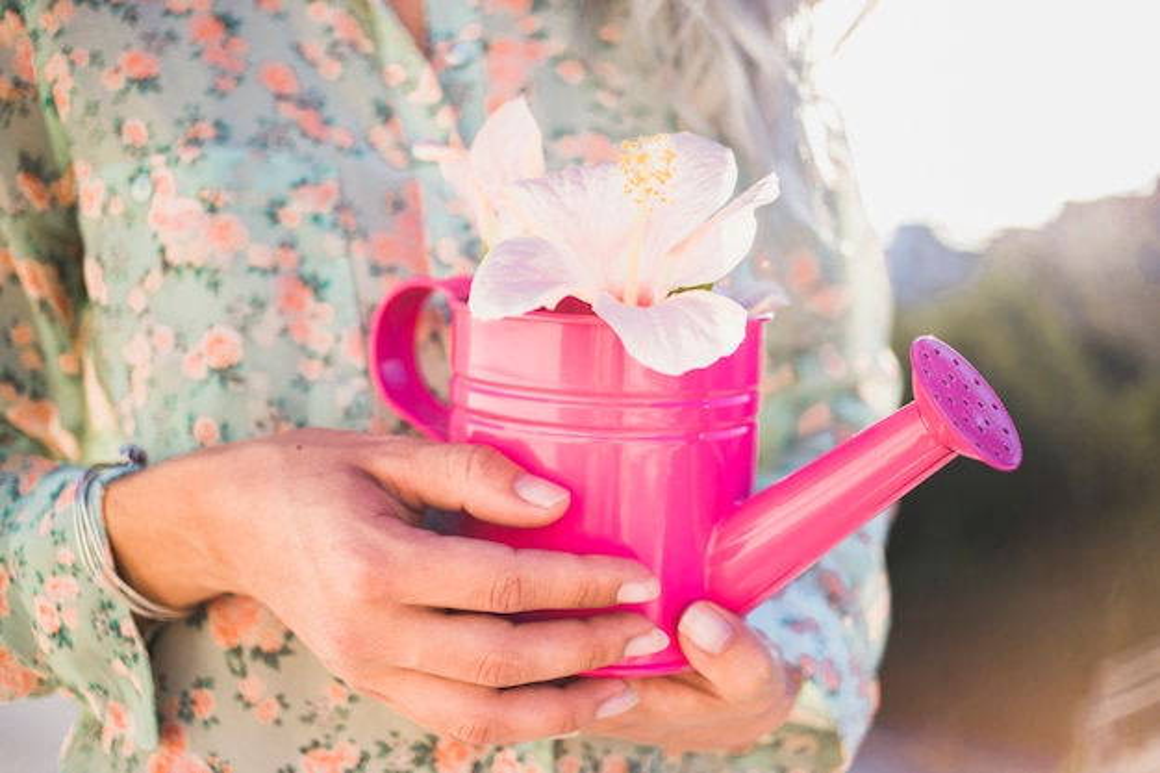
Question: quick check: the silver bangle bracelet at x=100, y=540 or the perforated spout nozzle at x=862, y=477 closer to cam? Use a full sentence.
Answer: Between the silver bangle bracelet at x=100, y=540 and the perforated spout nozzle at x=862, y=477, the one that comes first in depth is the perforated spout nozzle.

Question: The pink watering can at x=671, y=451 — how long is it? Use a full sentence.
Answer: The estimated length of the pink watering can at x=671, y=451 is 0.178 meters.

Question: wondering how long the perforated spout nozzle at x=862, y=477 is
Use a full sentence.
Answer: The overall length of the perforated spout nozzle at x=862, y=477 works out to 0.096 meters.

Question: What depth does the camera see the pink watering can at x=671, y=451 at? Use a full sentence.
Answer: The estimated depth of the pink watering can at x=671, y=451 from the camera is 0.462 meters.

